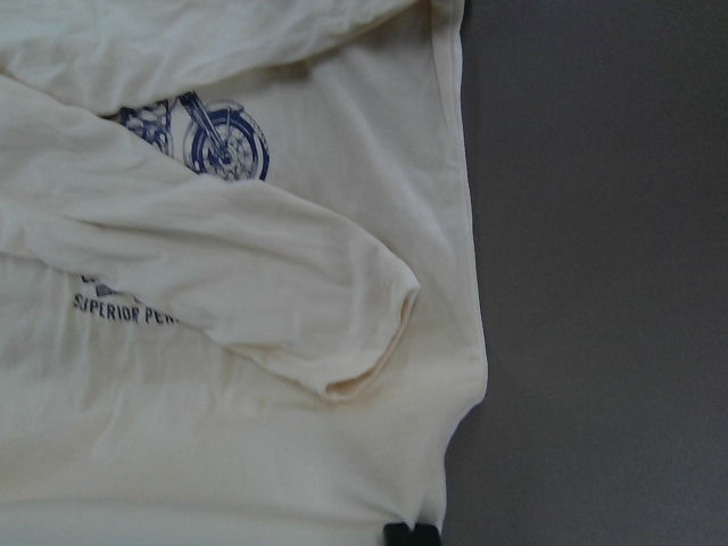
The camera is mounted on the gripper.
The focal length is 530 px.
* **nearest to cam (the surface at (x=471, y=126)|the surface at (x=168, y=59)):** surface at (x=471, y=126)
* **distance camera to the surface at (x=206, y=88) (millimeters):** 305
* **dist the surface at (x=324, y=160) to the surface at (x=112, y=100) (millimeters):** 135
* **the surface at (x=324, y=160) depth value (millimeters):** 296
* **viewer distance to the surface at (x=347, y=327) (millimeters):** 298
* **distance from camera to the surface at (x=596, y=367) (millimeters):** 267
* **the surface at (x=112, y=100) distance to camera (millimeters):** 313
